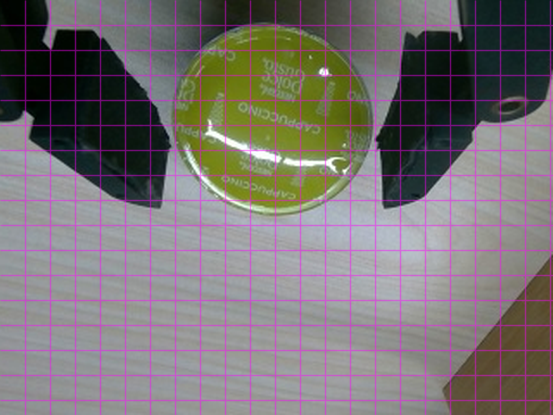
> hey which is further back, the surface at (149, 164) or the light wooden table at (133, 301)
light wooden table at (133, 301)
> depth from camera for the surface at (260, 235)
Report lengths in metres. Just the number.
0.163
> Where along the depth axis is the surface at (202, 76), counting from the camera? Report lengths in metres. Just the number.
0.079
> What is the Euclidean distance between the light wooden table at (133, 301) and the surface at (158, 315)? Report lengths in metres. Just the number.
0.014
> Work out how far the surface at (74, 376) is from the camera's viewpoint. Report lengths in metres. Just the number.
0.216
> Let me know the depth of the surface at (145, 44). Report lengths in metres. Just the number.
0.124
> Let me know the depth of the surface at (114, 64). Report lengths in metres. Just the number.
0.077
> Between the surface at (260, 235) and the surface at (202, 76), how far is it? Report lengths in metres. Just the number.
0.093
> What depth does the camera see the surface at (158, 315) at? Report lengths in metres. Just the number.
0.189
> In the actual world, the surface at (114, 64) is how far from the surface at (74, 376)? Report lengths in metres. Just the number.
0.201
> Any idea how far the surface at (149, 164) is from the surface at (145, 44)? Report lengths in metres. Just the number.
0.057
